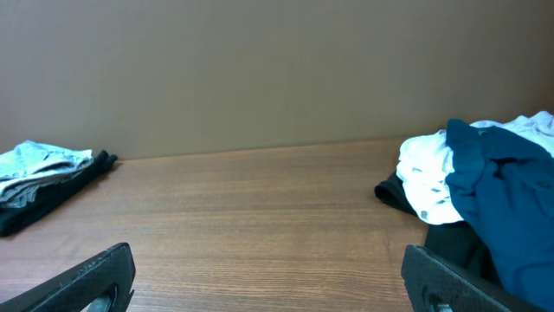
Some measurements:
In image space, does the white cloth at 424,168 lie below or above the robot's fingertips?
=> The white cloth at 424,168 appears above the robot's fingertips in the image.
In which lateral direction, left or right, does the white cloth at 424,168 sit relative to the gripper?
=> Right, no doubt.
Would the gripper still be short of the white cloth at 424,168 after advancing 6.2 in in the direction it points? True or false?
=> True
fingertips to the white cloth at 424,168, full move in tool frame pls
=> It's 9.0 in to the right, 4.9 in down and 12.3 in forward.
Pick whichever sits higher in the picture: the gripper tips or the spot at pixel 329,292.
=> The gripper tips are higher in the picture.
